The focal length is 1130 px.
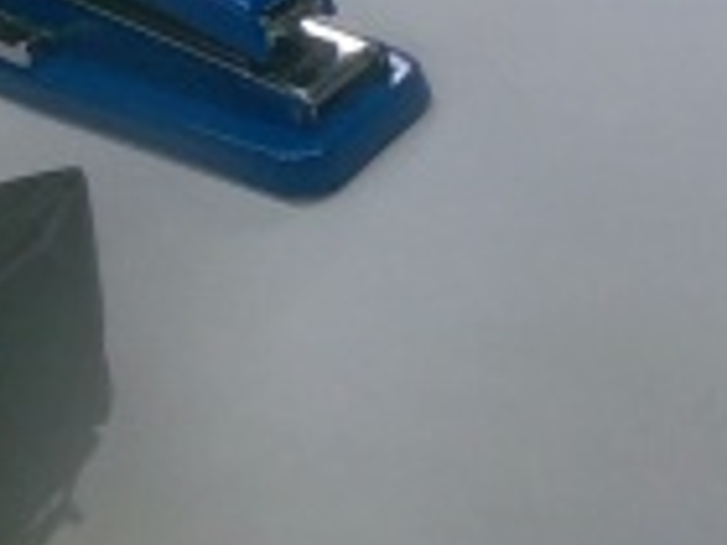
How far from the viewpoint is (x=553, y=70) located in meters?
0.27

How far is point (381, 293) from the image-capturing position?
225 mm

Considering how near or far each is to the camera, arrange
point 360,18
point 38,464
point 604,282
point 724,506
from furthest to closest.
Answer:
point 360,18 > point 604,282 > point 724,506 > point 38,464

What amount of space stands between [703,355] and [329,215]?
8.5 cm

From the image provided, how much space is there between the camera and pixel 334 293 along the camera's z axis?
0.23 meters

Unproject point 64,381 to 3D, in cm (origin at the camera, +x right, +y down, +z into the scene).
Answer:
(-2.0, 0.7, 8.4)

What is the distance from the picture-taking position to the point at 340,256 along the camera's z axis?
0.23 metres

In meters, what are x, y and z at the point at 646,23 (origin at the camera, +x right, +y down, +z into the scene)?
(0.074, -0.065, 0.283)

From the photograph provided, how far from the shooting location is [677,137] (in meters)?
0.25

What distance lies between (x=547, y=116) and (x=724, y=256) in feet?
0.20

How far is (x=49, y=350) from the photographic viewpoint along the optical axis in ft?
0.27

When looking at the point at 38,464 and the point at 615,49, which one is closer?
the point at 38,464

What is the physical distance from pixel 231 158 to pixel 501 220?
2.43 inches

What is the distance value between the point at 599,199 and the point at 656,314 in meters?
0.04

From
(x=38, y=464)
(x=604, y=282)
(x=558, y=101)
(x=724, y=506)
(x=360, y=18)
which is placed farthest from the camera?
(x=360, y=18)

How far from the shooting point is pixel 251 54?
0.25 m

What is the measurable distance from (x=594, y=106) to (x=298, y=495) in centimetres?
11.9

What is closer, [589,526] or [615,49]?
[589,526]

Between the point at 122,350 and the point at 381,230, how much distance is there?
2.19 inches

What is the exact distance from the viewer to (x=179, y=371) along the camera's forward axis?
21.7 cm

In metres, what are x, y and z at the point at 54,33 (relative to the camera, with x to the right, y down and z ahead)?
(-0.074, -0.059, 0.283)

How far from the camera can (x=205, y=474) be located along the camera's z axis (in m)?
0.20
